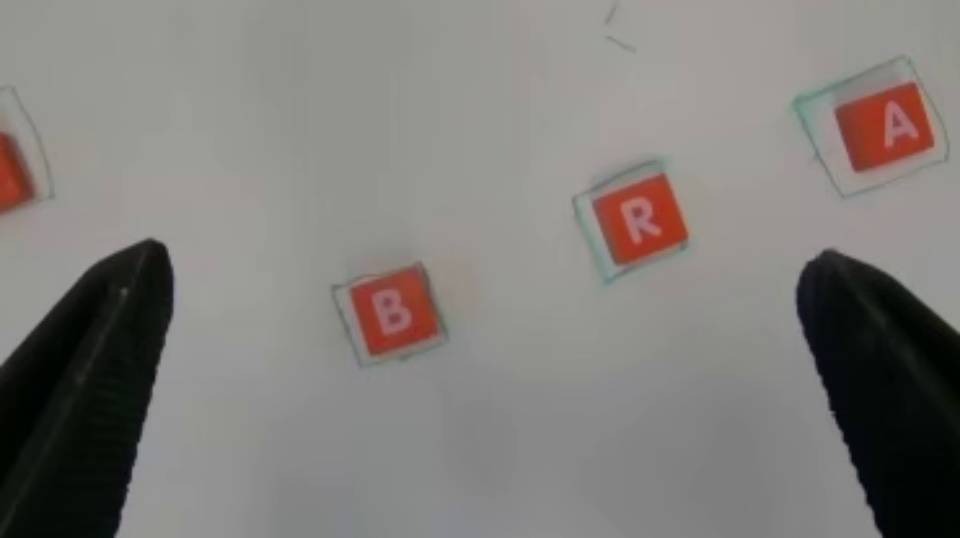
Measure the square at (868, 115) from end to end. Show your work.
Physical size ≈ 4.9 cm
Edges: (853, 77), (894, 180)
Size in the image = √((894 − 853)² + (180 − 77)²) = 111 px
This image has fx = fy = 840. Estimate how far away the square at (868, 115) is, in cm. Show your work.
Depth = focal length × physical size / size in the image = 840 × 4.9 / 111 = 37.1 cm
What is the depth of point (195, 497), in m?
0.35
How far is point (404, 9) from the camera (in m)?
0.35
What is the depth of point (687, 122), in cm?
35.9
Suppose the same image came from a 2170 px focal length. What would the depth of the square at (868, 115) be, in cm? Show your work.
Depth = focal length × physical size / size in the image = 2170 × 4.9 / 111 = 95.8 cm
